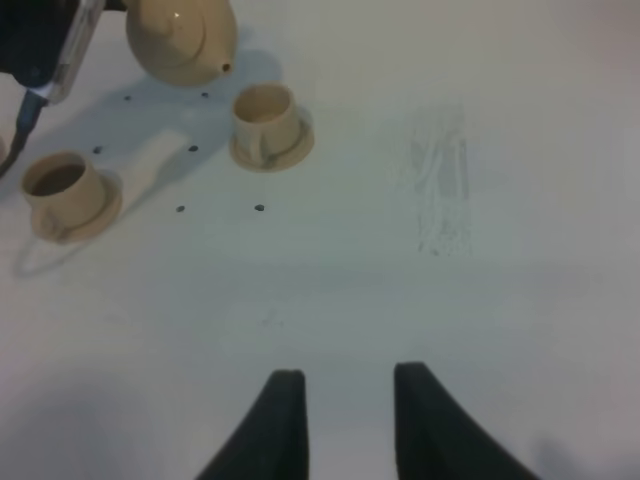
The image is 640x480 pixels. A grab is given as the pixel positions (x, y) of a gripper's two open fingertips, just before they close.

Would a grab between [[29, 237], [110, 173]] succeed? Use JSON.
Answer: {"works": true}

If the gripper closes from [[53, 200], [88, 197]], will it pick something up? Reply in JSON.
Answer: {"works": false, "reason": "too_narrow"}

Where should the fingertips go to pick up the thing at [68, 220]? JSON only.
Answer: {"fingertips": [[19, 230], [116, 174]]}

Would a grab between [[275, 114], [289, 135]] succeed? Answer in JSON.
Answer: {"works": false, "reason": "too_narrow"}

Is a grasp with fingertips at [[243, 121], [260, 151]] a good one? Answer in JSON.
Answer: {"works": false, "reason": "too_narrow"}

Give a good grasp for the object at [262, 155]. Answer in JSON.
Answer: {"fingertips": [[225, 140], [312, 117]]}

